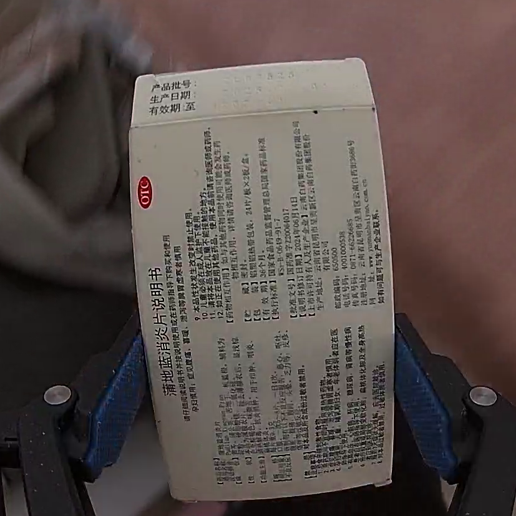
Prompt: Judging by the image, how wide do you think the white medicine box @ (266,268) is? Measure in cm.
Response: 6.7 cm

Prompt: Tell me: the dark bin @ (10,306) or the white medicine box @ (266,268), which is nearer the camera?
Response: the white medicine box

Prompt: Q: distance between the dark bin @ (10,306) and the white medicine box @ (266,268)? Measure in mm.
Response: 673 mm

